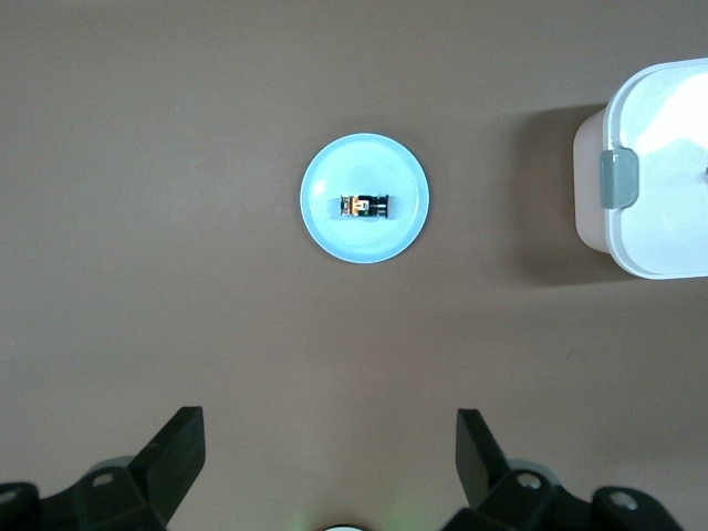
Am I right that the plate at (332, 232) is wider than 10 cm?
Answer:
yes
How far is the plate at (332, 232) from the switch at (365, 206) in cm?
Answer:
7.0 cm
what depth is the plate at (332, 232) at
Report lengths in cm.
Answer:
63.9 cm
